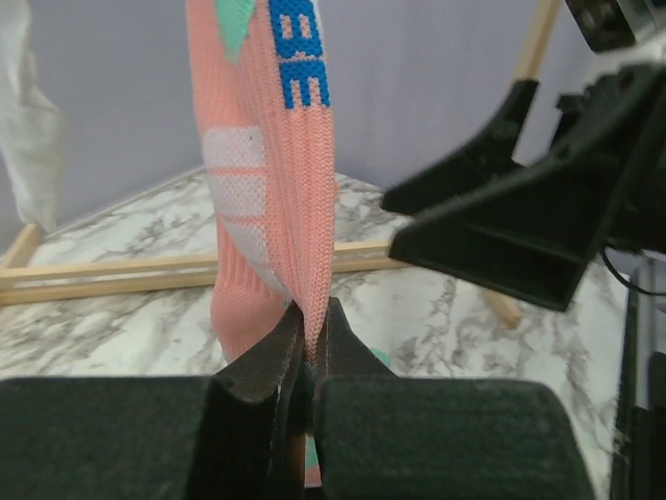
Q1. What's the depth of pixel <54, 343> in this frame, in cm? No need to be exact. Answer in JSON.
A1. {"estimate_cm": 43}

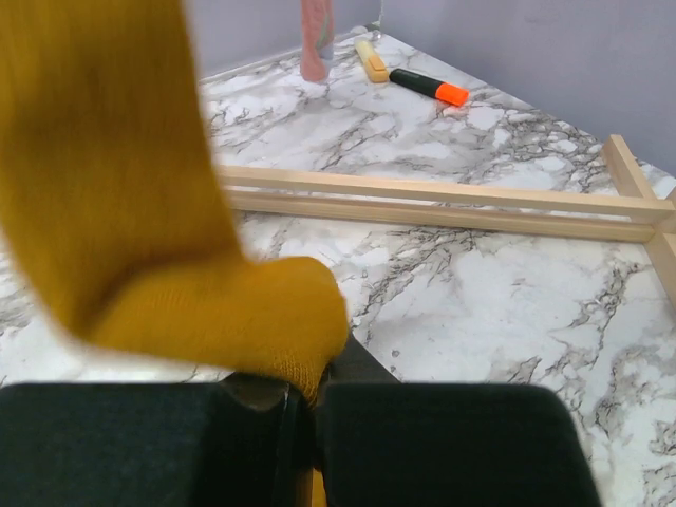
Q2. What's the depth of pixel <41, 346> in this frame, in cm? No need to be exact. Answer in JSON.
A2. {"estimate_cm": 29}

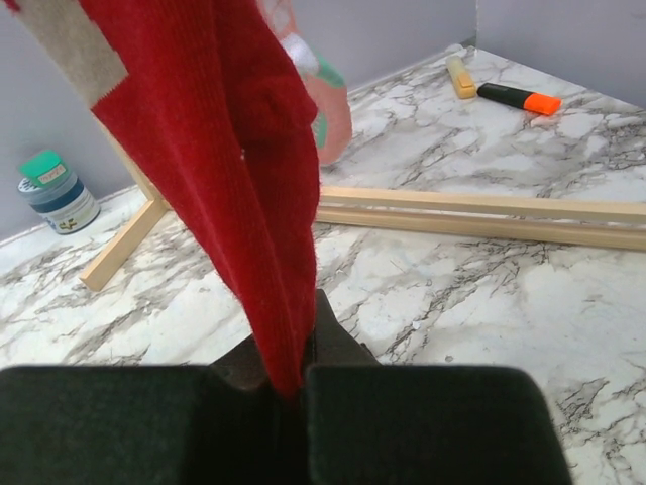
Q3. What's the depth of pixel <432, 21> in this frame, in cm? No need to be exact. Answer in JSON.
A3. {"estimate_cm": 63}

